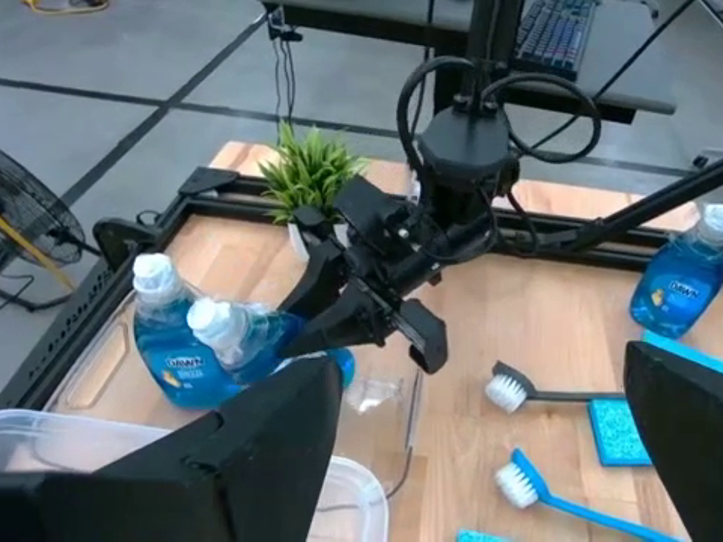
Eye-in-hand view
Is the claim 'the blue bottle at pixel x=246, y=331 is nearer the camera than the small potted plant at pixel x=311, y=172' false? Answer: no
Judging sizes from this photo as if everything were the same distance away, would you underestimate or overestimate the size of the small potted plant at pixel x=311, y=172 relative to the blue bottle at pixel x=246, y=331? Answer: underestimate
